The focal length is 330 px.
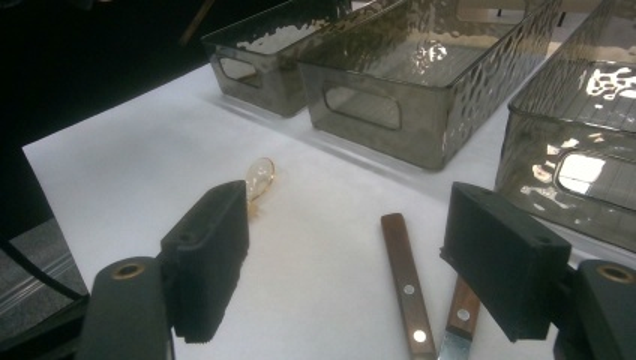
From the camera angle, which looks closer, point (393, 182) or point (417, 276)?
point (417, 276)

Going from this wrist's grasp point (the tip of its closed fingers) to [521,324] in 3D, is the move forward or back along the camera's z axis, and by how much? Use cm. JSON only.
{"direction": "back", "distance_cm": 4.0}

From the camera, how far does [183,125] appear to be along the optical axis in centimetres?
41.8

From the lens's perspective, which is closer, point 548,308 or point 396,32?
point 548,308

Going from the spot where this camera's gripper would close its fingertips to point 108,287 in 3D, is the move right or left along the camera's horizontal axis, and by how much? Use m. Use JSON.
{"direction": "left", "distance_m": 0.047}

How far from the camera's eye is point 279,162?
1.053ft

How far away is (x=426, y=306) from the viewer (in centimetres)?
18.9

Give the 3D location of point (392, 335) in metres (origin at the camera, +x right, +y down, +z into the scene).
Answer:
(0.041, 0.086, 0.180)

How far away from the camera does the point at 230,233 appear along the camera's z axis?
8.1 centimetres

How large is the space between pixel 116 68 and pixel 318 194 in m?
0.94

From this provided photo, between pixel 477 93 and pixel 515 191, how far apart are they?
9.1 centimetres

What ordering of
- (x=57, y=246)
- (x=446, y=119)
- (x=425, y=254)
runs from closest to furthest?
(x=425, y=254) < (x=446, y=119) < (x=57, y=246)

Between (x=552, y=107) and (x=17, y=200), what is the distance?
149.6 centimetres

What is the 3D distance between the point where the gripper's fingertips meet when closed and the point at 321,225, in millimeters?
141

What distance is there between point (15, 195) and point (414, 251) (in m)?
1.41

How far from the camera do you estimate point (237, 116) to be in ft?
1.34

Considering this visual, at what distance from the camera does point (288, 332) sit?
0.19 meters

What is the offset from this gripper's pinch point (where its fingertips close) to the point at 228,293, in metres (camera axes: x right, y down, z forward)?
(-0.031, 0.022, -0.031)

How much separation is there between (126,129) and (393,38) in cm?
37.1

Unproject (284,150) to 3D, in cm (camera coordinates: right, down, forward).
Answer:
(-3.4, -3.0, 33.4)

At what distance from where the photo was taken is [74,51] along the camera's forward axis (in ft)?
2.91

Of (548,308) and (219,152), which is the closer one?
(548,308)

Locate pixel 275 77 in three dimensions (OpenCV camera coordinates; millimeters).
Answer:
(-45, -110, 348)

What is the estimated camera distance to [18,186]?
1091mm

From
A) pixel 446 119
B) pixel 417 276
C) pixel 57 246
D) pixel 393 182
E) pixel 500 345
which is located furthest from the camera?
pixel 57 246

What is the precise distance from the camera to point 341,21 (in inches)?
15.04

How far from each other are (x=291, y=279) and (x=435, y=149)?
14.6 centimetres
